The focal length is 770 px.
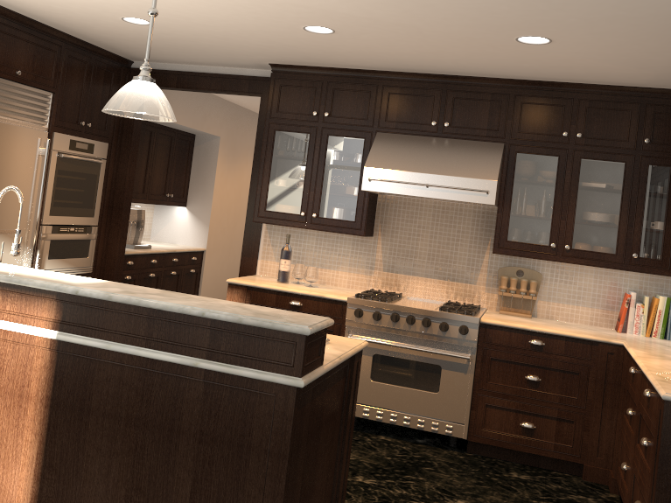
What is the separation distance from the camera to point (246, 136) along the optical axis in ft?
30.4

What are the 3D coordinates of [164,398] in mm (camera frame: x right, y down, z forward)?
(-639, 546, 2931)

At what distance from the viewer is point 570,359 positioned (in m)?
5.16

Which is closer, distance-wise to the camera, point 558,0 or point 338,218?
point 558,0

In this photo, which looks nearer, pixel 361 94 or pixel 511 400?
pixel 511 400

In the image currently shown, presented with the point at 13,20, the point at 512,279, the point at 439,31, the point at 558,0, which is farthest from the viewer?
the point at 512,279

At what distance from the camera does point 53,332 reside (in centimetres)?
303

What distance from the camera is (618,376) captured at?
16.7 ft

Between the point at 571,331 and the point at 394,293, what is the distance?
1.33 m

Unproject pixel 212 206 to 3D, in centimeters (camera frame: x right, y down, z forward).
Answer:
(-138, -50, 859)

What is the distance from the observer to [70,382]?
3.03 meters

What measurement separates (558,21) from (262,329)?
225 cm

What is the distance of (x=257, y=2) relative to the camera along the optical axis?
4107 mm

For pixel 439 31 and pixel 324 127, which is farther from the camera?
pixel 324 127

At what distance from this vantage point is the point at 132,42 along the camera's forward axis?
5.70 metres

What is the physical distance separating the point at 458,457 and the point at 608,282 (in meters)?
1.65

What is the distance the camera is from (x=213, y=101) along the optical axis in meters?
8.21

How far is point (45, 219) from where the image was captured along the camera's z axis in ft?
18.9

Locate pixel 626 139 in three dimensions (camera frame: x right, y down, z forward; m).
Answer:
(1.99, -0.77, 5.32)

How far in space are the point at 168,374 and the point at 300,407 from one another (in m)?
0.51

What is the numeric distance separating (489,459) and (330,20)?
3.04m

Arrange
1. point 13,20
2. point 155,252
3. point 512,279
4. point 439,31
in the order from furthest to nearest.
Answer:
1. point 155,252
2. point 512,279
3. point 13,20
4. point 439,31

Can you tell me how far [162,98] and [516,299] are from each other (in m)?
3.44
